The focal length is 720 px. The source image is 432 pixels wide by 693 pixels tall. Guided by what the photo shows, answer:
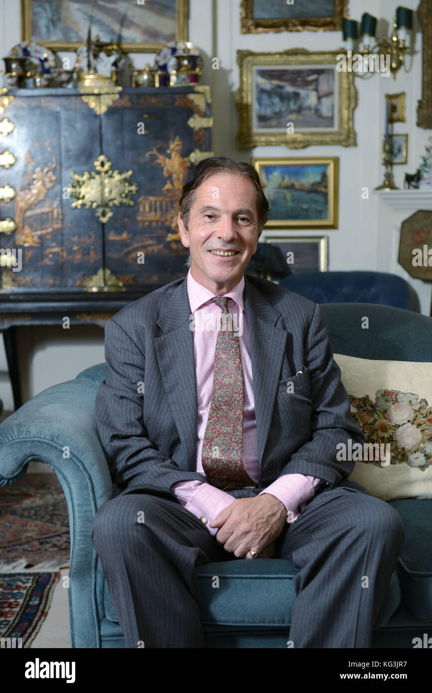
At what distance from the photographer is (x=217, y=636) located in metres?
1.61

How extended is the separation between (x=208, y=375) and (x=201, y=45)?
10.3ft

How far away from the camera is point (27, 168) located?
397 cm

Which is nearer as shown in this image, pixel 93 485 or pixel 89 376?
pixel 93 485

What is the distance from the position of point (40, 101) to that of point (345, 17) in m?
1.94

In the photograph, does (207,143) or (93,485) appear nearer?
(93,485)

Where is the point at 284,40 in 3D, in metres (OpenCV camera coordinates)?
(0.42, -1.90, 4.46)

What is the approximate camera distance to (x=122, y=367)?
186 centimetres

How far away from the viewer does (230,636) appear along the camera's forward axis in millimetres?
1620

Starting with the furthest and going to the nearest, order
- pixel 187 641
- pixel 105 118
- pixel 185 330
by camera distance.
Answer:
1. pixel 105 118
2. pixel 185 330
3. pixel 187 641

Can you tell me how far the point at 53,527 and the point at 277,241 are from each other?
228 centimetres

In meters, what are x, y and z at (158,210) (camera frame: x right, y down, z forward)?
(-0.32, -0.76, 4.02)

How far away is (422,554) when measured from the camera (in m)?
1.70

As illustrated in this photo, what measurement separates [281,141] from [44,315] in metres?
1.85

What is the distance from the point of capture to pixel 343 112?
450cm

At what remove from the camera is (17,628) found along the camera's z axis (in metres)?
2.28

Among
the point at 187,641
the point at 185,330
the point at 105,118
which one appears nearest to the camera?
the point at 187,641

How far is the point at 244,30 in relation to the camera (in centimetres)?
443

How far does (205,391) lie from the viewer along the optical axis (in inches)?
74.0

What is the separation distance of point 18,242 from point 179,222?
223 centimetres

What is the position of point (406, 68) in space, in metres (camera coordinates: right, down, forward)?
(1.14, -1.66, 4.30)

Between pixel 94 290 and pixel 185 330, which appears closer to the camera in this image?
pixel 185 330

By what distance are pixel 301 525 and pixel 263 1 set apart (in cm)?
368
